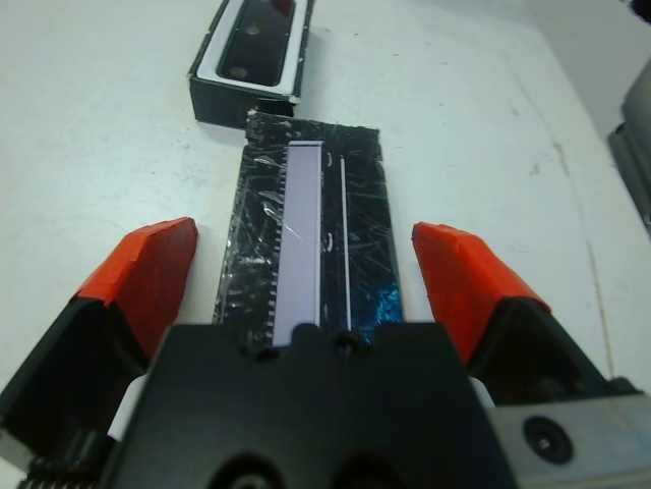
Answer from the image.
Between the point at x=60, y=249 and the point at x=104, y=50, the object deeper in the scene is the point at x=104, y=50.
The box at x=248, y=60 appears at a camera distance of 14.5 cm.
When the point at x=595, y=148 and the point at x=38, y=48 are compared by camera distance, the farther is the point at x=595, y=148.
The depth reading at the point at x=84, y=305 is 6.9 cm.
